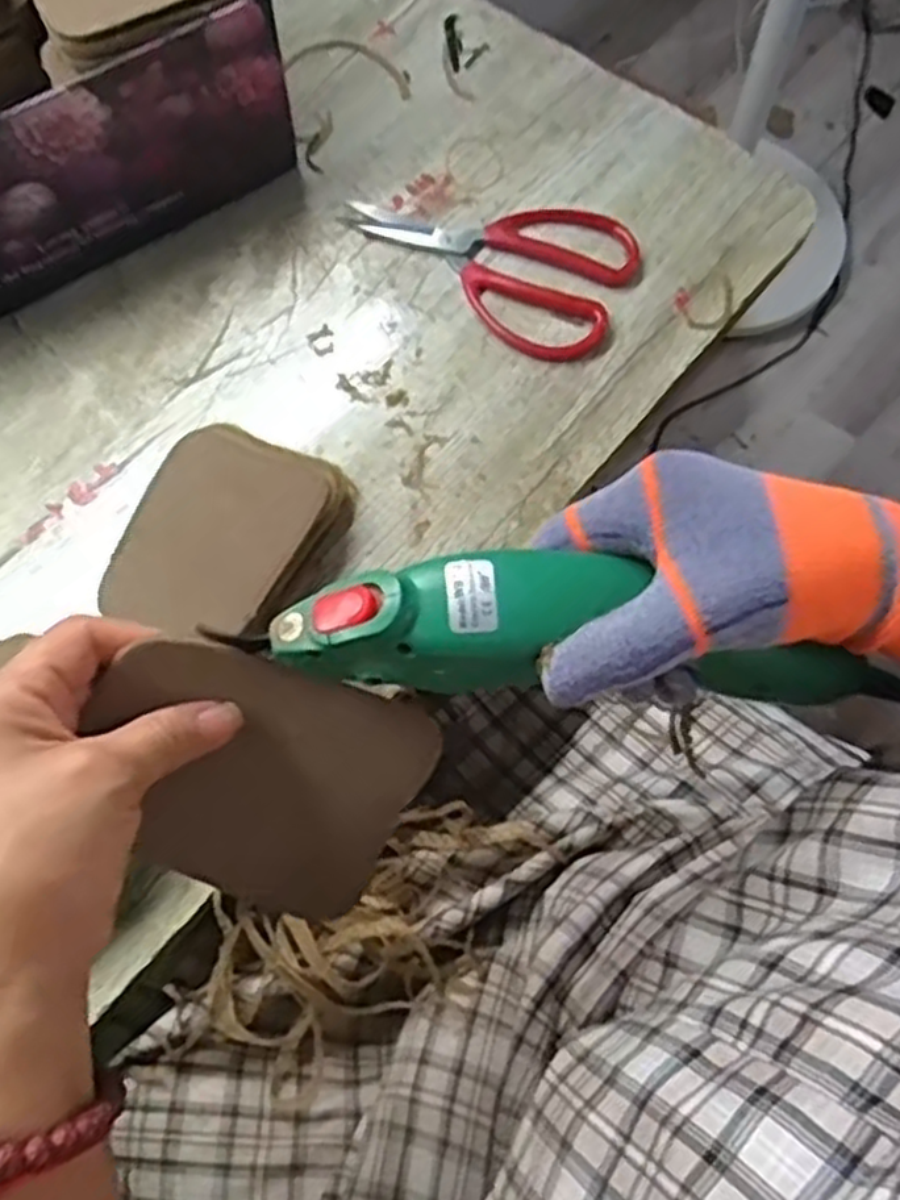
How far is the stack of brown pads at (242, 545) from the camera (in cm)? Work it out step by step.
Opposite edges: (279, 446), (179, 638)
True span ≈ 11.8 cm
Span in the image = √((279 - 179)² + (638 - 446)²) = 216 px
Focal length ≈ 940 px
Distance from the camera = focal length × true span / span in the image = 940 × 11.8 / 216 = 51.4 cm
